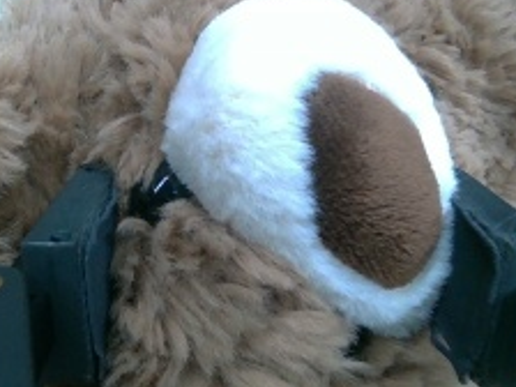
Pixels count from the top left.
To make the brown nose bump the teddy bear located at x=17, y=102 by a sideways shove, should the shove go leftward or rightward, as the camera sees it?
Answer:
Leftward.
To place a cup beside the brown nose on the side away from the teddy bear, should it go left or right of the brown nose in the image?
Answer:
Right.
Moving your eyes downward from the top of the picture, which do you hit first: the teddy bear or the brown nose?
Answer:
The teddy bear.
